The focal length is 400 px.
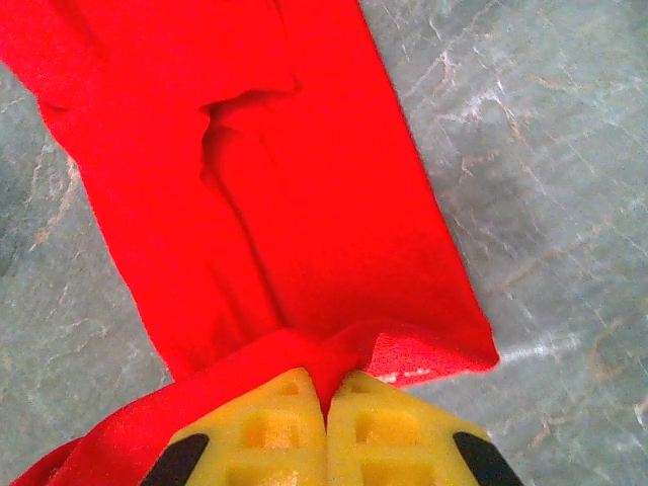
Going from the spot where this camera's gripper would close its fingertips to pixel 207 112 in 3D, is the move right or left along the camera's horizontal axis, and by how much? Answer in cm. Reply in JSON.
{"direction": "left", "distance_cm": 7.4}

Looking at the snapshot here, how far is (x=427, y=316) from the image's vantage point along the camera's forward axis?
9.29 inches

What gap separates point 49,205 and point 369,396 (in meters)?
0.363

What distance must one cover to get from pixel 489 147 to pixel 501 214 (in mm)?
37

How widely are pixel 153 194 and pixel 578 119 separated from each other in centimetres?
25.6

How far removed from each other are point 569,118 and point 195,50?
207mm

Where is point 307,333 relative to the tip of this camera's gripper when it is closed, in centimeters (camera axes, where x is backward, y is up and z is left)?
(-15.7, -2.4, 1.4)

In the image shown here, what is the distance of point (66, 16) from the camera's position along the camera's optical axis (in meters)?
0.251

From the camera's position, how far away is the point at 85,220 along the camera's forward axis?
325 mm

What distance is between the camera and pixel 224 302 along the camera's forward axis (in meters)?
0.275

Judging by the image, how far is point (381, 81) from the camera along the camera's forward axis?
0.709 feet

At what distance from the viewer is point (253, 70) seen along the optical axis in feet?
0.730

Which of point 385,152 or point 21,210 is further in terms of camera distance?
point 21,210

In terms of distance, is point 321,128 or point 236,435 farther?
point 321,128

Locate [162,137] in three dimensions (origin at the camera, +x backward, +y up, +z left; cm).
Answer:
(-25.3, 6.6, 10.7)

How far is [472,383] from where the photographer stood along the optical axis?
24.6 cm

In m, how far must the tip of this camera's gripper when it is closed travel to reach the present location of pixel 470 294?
0.156

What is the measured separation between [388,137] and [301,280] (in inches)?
4.15

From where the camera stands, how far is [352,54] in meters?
0.217

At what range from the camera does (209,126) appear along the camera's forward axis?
0.249 metres

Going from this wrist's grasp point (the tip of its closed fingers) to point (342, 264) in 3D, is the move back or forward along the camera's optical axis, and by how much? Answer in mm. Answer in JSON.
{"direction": "forward", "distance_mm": 153}

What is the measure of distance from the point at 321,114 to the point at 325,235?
0.235 ft

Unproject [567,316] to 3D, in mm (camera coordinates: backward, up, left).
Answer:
(-218, -43, -133)

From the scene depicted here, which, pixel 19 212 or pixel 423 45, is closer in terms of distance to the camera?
pixel 423 45

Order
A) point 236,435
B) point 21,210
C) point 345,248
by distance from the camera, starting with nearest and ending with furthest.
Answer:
1. point 236,435
2. point 345,248
3. point 21,210

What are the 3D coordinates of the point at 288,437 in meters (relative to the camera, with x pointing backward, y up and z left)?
(-0.072, -0.036, 0.007)

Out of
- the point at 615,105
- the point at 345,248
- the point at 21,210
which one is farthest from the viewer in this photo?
the point at 21,210
